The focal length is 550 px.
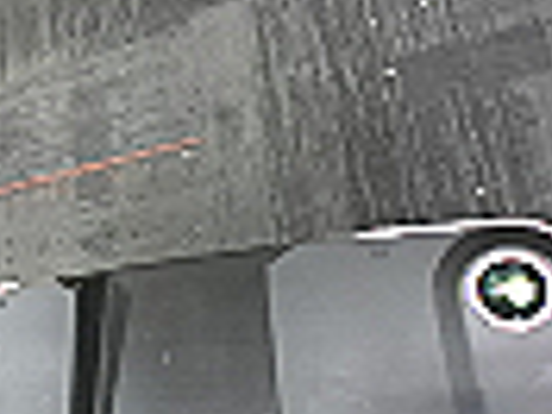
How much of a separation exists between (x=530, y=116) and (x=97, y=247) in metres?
0.599

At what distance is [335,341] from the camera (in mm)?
431

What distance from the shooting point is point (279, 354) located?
44.4 cm

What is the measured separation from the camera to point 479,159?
703 mm

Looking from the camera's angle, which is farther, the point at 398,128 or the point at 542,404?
the point at 398,128

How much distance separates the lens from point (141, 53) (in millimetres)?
848

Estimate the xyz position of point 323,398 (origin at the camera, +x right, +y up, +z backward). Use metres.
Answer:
(0.034, -0.144, -0.422)

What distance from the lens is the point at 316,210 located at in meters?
0.737

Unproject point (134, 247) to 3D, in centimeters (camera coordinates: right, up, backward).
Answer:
(-20.8, -6.0, -78.8)

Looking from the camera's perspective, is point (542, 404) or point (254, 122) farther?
point (254, 122)

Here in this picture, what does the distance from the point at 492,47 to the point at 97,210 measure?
0.580m

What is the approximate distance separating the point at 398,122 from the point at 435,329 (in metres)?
0.380

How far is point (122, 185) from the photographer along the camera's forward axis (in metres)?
0.813

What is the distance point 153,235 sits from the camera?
0.786 m

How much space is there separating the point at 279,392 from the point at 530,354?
0.177 metres

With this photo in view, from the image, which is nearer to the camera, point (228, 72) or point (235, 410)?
point (235, 410)

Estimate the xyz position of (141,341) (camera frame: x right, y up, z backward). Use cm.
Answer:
(-12.8, -12.8, -50.6)

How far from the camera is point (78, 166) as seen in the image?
0.839 metres

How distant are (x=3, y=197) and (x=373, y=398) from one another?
0.710 m

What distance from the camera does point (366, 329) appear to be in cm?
42.6

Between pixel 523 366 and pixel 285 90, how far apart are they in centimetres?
49.6
